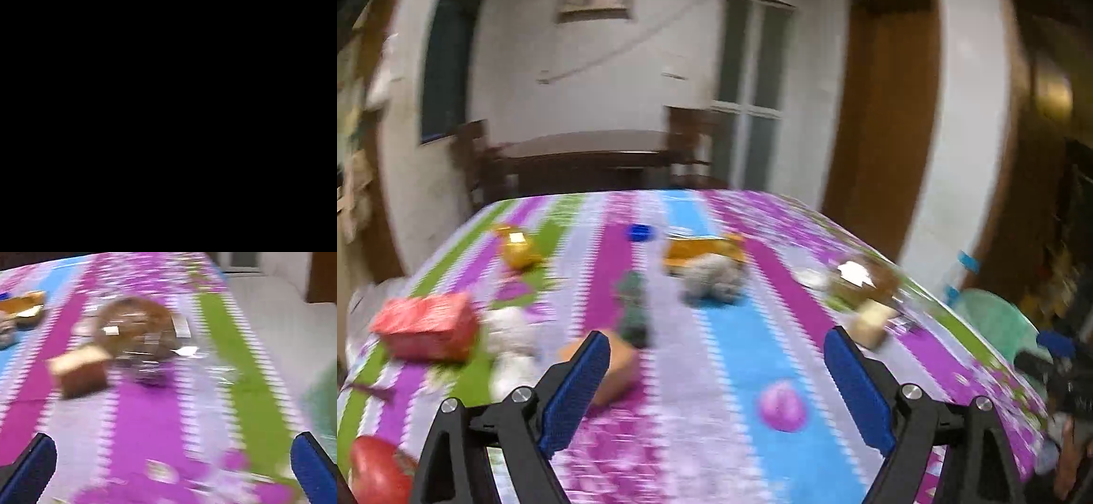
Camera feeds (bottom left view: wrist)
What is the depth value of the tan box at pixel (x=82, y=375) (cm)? Its depth is about 25.2 cm.
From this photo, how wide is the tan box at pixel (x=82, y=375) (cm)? Looks like 5.6 cm.
